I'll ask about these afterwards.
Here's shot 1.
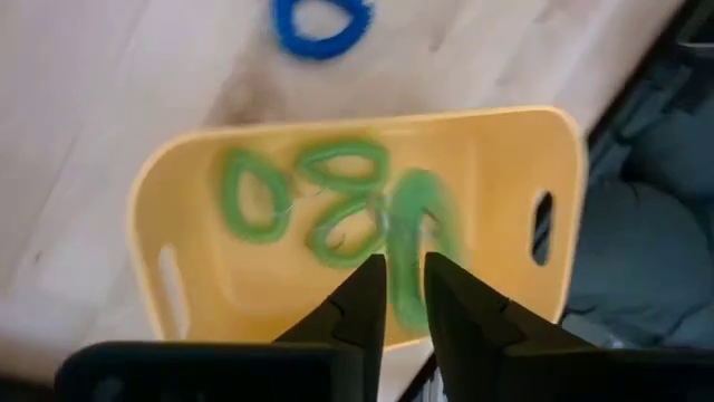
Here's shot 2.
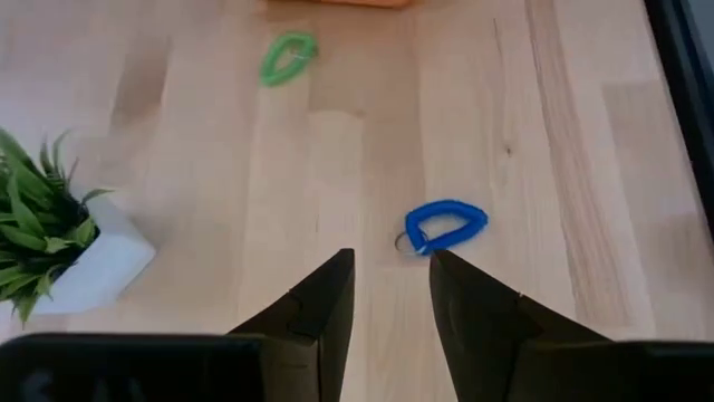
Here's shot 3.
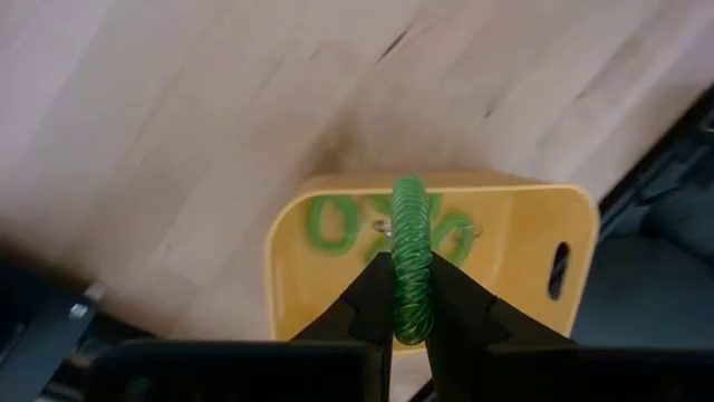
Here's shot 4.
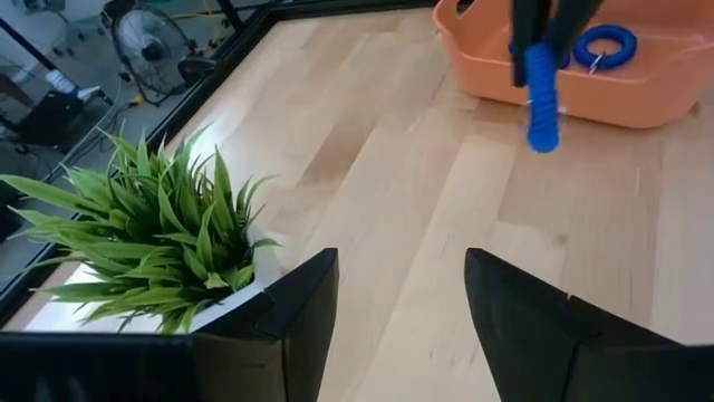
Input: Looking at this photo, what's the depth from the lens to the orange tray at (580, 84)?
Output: approx. 259 millimetres
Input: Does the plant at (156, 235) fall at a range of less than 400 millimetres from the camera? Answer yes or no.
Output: yes
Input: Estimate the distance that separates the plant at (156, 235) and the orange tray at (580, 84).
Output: approx. 294 millimetres
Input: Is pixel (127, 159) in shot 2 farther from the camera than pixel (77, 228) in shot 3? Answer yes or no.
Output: yes
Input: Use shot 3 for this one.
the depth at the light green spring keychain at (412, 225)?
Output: approx. 96 millimetres
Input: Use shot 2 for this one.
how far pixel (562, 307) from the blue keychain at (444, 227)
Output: approx. 92 millimetres
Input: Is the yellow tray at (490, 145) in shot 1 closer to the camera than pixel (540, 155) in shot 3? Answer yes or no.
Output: yes
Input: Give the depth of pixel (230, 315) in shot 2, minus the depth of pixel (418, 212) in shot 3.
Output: 164 millimetres
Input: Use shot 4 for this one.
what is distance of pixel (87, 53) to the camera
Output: approx. 3152 millimetres
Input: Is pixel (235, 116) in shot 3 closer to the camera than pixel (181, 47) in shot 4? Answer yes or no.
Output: yes
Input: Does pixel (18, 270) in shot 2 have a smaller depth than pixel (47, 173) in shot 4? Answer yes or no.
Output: yes
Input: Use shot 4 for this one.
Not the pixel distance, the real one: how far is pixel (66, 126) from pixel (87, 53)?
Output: approx. 1242 millimetres
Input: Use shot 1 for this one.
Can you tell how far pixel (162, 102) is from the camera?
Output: approx. 190 millimetres
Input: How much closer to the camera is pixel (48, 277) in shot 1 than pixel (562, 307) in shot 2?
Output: 31 millimetres
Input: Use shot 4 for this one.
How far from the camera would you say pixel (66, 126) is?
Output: approx. 2351 millimetres
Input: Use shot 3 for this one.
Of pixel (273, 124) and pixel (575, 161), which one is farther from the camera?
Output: pixel (575, 161)
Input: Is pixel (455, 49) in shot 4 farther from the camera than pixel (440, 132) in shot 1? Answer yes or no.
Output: yes
